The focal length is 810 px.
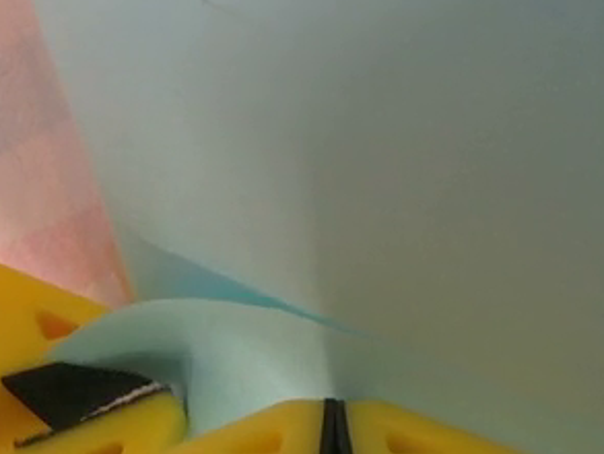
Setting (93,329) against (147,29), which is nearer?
(147,29)

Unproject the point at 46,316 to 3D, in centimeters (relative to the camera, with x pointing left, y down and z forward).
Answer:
(3.5, 1.2, 11.5)

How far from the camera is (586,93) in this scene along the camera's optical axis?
53mm

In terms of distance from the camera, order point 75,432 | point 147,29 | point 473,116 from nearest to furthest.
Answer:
point 473,116
point 147,29
point 75,432

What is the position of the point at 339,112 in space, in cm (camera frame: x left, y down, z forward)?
(-0.3, -1.0, 7.0)

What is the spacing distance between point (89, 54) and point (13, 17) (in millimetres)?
26

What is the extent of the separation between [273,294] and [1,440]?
0.045 metres

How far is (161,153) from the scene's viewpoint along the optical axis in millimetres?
93

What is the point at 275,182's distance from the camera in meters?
0.081

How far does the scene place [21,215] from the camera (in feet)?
0.488

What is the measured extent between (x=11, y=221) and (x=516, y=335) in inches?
4.44

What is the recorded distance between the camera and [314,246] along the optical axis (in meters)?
0.082

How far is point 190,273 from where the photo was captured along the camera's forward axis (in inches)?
4.07

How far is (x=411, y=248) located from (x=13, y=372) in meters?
0.059

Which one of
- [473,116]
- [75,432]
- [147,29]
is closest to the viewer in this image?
[473,116]

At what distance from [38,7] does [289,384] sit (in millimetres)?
55

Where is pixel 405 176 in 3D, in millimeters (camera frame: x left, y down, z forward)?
(-9, -4, 68)

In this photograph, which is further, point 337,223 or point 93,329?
point 93,329

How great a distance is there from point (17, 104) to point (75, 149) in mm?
16

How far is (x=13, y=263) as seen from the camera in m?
0.165

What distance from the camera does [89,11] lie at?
0.299ft

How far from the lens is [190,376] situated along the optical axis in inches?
4.53

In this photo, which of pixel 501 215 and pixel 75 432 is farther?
pixel 75 432
